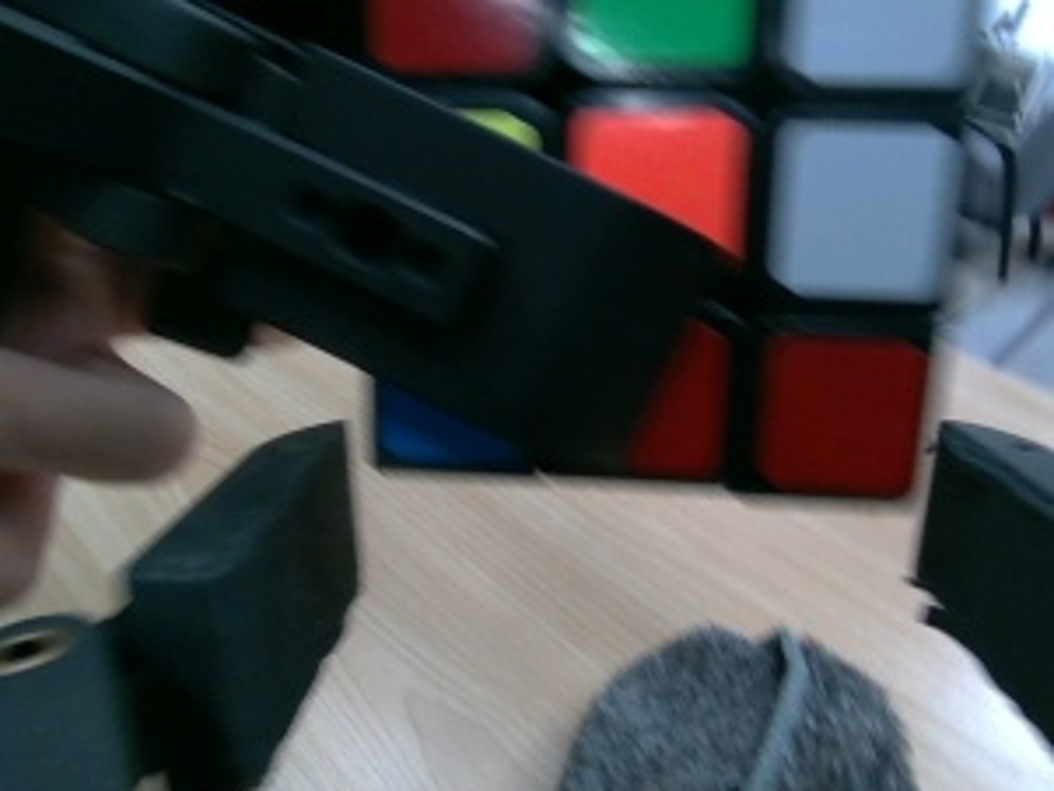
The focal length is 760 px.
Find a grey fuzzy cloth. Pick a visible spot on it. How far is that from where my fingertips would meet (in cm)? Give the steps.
Where the fingertips would meet: at (636, 464), depth ≈ 11.2 cm
Grey fuzzy cloth: at (740, 743), depth ≈ 17.0 cm
Forward = object depth − fingertip depth = 17.0 − 11.2 = 5.8 cm
Right of the fingertips ≈ 2.8 cm
Down from the fingertips ≈ 6.6 cm
Distance = √(forward² + right² + down²) = √(5.8² + 2.8² + 6.6²) = 9.2 cm
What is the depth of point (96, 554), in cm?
25.1
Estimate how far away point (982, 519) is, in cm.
9.5
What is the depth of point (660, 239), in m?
0.052
